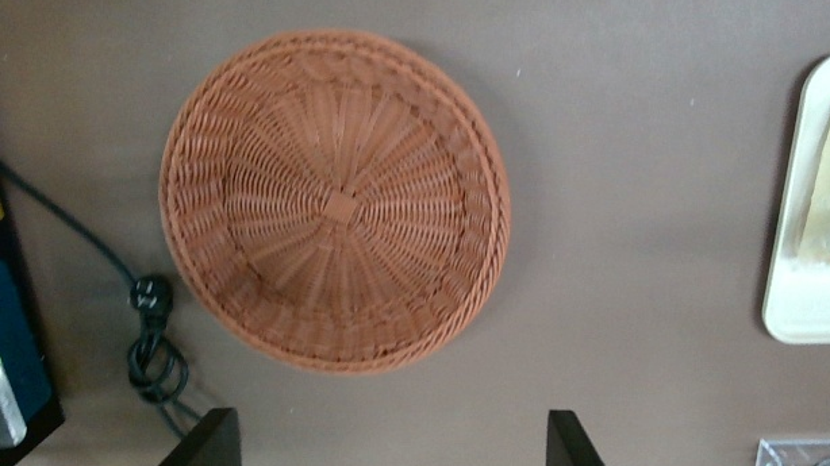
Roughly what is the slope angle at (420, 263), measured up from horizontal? 2 deg.
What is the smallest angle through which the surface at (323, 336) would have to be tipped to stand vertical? 33 deg.
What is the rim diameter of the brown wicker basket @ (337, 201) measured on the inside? 27.2 centimetres.
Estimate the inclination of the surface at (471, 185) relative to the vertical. 27 deg.
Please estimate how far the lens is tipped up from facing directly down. 17 deg.
